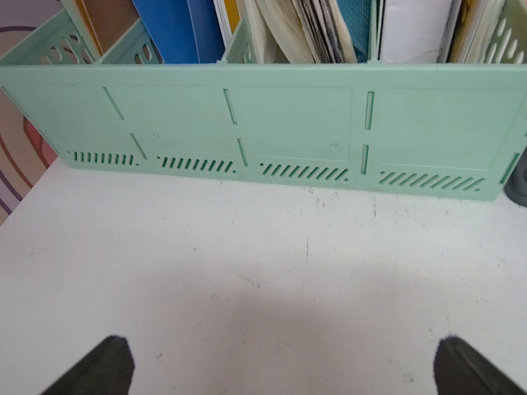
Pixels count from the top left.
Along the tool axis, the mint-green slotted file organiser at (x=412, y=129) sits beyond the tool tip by 102 millimeters.
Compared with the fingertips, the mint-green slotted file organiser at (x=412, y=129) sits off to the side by 71 millimeters to the right.
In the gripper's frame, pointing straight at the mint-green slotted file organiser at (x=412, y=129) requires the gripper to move up.
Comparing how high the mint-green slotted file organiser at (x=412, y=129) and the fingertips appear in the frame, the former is higher.
